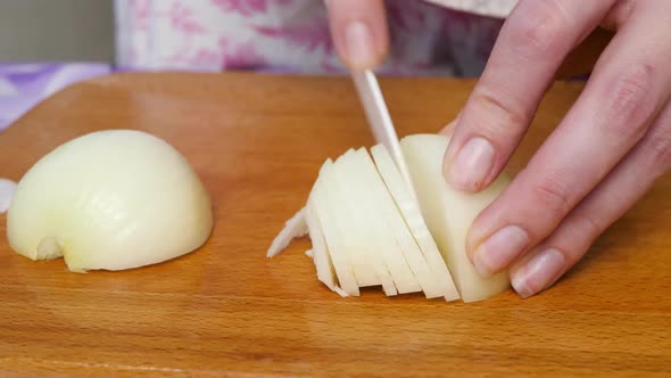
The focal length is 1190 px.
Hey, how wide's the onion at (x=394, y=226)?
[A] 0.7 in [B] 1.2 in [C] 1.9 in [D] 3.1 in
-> [D] 3.1 in
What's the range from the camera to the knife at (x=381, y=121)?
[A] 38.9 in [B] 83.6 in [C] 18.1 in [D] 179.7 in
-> [C] 18.1 in
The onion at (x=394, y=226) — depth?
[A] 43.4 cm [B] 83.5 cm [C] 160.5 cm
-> [A] 43.4 cm
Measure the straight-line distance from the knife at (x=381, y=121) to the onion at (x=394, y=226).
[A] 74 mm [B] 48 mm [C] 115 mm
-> [B] 48 mm
